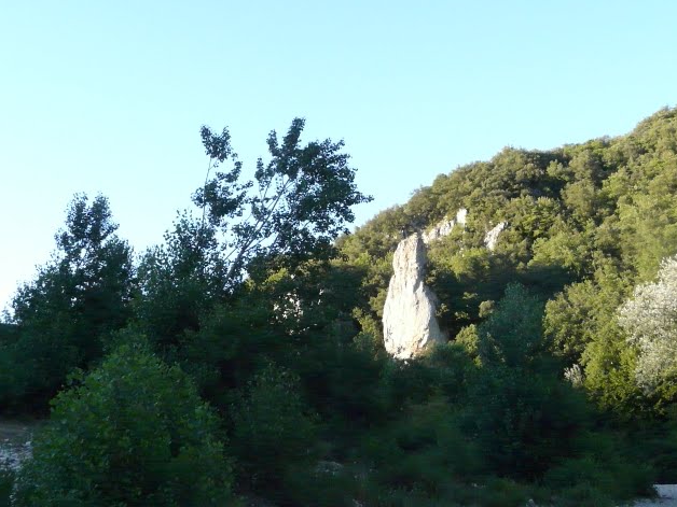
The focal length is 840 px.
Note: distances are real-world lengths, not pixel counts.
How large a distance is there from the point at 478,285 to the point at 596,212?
1103 cm

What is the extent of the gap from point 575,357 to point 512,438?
28.7 metres

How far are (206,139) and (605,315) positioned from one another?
1188 inches

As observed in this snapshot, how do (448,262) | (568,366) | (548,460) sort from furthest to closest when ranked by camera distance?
(448,262) > (568,366) > (548,460)

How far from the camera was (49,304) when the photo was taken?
26403 millimetres

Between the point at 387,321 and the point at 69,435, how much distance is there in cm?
5827

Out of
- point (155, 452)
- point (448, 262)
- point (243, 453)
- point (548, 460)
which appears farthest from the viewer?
point (448, 262)

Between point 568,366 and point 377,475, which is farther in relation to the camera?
point 568,366

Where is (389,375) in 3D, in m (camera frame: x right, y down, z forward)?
(1.88, 4.46, 30.86)

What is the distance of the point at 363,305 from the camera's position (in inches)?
1038

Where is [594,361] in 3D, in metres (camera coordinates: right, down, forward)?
(13.03, 5.49, 42.63)

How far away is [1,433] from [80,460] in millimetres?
13206

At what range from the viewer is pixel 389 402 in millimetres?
28071

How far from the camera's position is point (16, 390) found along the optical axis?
79.7ft

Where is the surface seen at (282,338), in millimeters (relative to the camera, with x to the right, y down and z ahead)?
(-1435, 2215, 22013)

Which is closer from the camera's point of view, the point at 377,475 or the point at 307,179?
the point at 377,475

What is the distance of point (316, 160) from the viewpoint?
25.1 meters

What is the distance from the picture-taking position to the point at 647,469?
21.3 m

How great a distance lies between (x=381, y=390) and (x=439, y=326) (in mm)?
38017

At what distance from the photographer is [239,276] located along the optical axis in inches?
936

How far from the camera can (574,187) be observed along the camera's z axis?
71078 mm

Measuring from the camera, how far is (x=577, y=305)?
51670 mm

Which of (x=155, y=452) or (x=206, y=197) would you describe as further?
(x=206, y=197)
